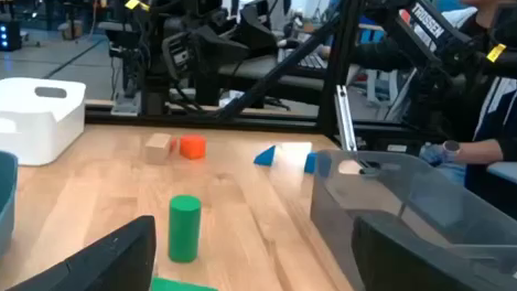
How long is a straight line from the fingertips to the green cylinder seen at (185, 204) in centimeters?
22.3
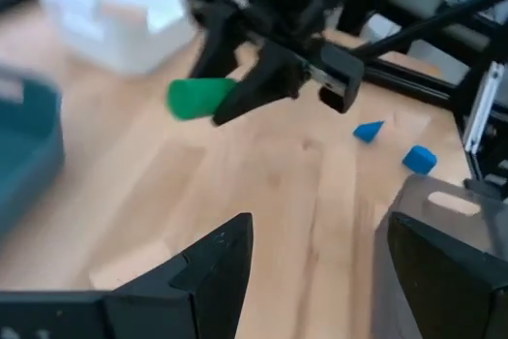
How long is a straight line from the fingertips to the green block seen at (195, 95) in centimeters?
15.7
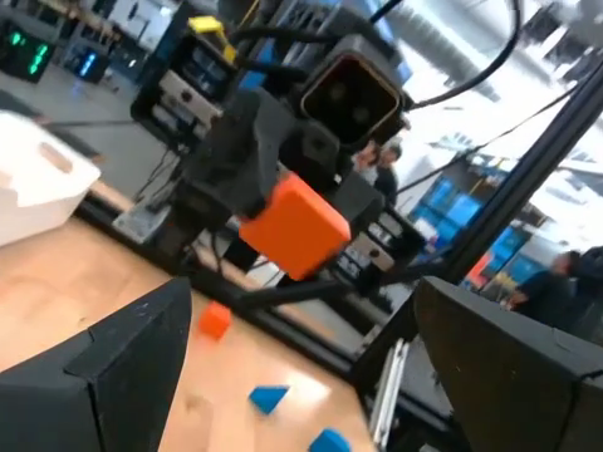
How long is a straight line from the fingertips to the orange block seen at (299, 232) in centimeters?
5.0
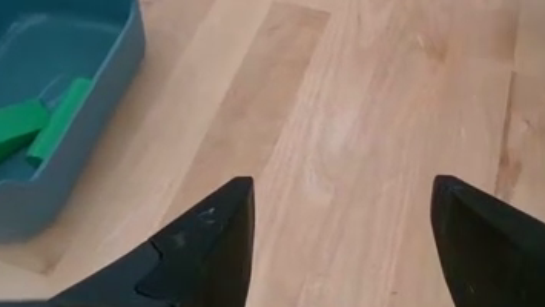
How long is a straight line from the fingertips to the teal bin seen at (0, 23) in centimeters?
36.7
